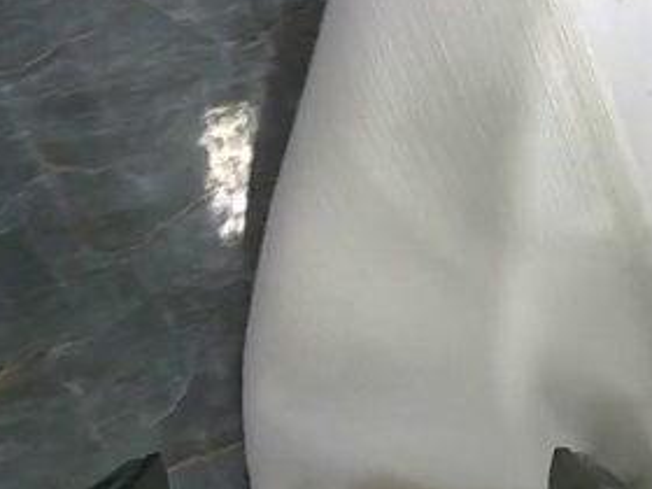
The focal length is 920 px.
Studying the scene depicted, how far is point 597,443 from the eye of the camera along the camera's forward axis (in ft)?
0.647

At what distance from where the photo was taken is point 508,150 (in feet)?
0.562

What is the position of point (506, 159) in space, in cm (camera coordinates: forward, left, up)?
(17.2, -3.4, 1.5)

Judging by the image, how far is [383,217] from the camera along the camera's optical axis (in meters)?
0.174

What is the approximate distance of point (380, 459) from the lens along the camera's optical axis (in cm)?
18.3

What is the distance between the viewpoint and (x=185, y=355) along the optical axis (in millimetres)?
178

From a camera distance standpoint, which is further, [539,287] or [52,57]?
[539,287]

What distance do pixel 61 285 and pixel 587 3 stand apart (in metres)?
0.121

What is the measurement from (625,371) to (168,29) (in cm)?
11.4

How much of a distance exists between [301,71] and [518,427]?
8.6 cm

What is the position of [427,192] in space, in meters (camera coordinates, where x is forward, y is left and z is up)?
(0.174, -0.019, 0.009)

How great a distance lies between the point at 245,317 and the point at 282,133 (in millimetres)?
36

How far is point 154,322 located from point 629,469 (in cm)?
11.0

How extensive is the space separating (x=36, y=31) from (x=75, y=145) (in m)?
0.019

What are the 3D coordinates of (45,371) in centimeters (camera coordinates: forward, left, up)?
(16.8, 5.1, -2.3)

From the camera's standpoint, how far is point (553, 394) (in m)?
0.192

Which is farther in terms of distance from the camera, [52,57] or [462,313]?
[462,313]

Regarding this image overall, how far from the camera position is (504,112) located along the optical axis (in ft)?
0.555

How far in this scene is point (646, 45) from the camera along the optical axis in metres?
0.205

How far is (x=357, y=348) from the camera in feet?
0.585
